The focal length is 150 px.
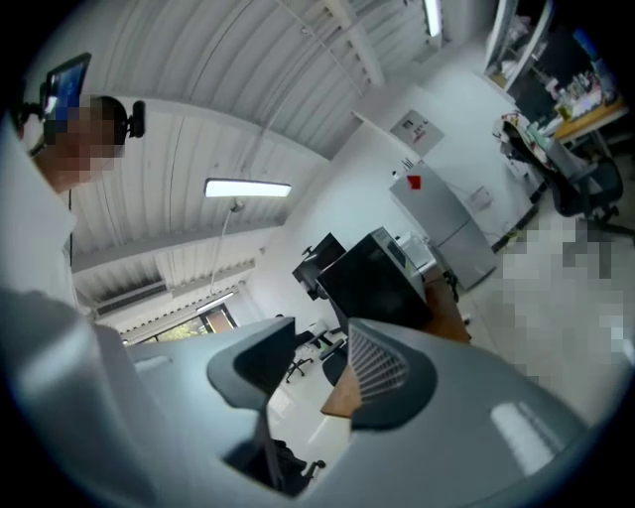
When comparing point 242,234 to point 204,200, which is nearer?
point 204,200

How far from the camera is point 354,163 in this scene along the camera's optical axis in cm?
217.7

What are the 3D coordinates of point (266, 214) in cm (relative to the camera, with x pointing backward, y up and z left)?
(-287.4, 70.4, 107.9)

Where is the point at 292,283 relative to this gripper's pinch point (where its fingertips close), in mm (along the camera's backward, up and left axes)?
(-3371, -754, 652)

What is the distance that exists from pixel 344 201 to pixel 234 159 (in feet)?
5.702

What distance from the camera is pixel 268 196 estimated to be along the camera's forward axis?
2.489 m

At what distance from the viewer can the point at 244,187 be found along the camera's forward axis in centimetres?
149.6

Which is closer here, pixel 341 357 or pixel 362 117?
pixel 341 357

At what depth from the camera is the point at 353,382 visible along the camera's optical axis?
521mm

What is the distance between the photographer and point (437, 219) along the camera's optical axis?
4.291ft

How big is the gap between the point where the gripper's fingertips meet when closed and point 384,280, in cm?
54.9

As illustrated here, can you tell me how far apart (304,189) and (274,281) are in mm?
2469

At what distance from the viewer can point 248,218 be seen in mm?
2603

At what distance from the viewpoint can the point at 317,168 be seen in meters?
2.583

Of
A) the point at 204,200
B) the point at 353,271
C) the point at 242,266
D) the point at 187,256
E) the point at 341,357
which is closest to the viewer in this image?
the point at 353,271

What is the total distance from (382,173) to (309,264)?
1.898 metres

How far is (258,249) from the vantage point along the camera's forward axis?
3.755 metres

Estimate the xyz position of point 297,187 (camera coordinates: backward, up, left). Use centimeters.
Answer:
(-270.3, 119.6, 43.1)

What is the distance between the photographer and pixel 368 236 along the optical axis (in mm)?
578

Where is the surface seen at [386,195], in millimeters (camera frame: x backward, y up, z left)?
(-2013, 788, -979)

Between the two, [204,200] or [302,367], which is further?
[302,367]

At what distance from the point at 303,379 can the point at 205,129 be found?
12.224 ft

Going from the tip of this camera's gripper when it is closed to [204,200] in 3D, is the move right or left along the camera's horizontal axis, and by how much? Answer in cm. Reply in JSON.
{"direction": "left", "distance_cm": 154.5}

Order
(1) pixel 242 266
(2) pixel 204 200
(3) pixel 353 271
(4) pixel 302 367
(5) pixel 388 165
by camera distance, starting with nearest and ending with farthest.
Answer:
(3) pixel 353 271 < (2) pixel 204 200 < (5) pixel 388 165 < (4) pixel 302 367 < (1) pixel 242 266

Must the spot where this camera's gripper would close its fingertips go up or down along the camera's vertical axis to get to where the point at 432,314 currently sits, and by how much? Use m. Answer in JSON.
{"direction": "down", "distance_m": 0.211}

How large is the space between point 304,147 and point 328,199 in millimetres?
994

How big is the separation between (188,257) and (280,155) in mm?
2363
